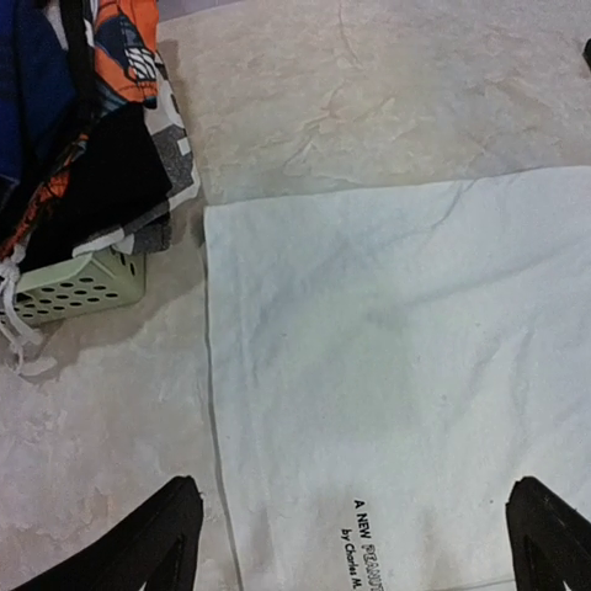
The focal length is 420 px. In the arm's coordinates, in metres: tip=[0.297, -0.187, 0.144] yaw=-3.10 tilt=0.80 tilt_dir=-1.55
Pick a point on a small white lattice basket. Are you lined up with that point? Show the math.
Small white lattice basket: at (105, 280)
Where the gripper would land if it went straight down: (350, 469)
Offset right in the image ≈ -0.142 m
Offset up in the image ≈ 0.096 m
Image right, in the arm's axes = (cos(yaw), sin(yaw)) = (cos(-3.10), sin(-3.10)) = (-0.999, -0.042)
Image up, in the arm's axes = (-sin(yaw), cos(yaw)) = (0.042, -0.999)
Move = offset right × image right + offset up × image up = -0.142 × (-0.999, -0.042) + 0.096 × (0.042, -0.999) = (0.146, -0.090) m
Target = tip + move = (0.297, -0.187) + (0.146, -0.090) = (0.443, -0.277) m
Length of the move = √(0.146² + (-0.090)²) = 0.172 m
Lined up (within 0.02 m)? 0.172 ≥ 0.02, so no
